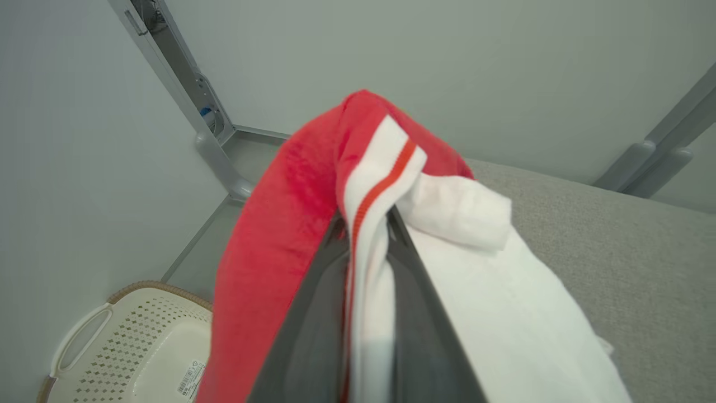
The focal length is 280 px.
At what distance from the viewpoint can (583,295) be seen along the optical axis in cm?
19.8

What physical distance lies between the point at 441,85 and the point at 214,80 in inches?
22.85

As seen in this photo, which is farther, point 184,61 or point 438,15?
point 184,61

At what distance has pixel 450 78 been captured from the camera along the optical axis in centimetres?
49.9

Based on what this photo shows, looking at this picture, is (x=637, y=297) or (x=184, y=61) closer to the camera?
(x=637, y=297)

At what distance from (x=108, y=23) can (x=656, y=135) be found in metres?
0.853

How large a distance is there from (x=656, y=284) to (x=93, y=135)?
63.5 centimetres

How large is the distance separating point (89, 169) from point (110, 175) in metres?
0.030

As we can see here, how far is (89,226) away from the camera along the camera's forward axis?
0.388 m

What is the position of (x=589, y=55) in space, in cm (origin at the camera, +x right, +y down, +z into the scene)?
(34.8, -20.6, 39.4)

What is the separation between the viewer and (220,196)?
2.054 ft

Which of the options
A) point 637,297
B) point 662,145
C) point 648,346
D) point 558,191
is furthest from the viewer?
point 662,145

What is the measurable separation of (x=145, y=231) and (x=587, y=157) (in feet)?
2.763

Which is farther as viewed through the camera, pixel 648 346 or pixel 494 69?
pixel 494 69

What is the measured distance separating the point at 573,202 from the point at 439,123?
0.364m

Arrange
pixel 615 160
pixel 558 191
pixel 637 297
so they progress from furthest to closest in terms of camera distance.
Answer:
1. pixel 615 160
2. pixel 558 191
3. pixel 637 297

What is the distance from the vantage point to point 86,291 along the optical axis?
408 millimetres

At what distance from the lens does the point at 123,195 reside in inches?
16.67

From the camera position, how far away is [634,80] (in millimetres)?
396

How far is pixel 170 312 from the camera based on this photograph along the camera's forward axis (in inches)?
19.21

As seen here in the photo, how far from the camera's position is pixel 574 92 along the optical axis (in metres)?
0.442

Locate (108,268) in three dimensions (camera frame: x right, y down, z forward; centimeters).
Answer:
(-40.7, 12.4, 43.1)

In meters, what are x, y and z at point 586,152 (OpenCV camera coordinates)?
(0.444, -0.078, 0.517)
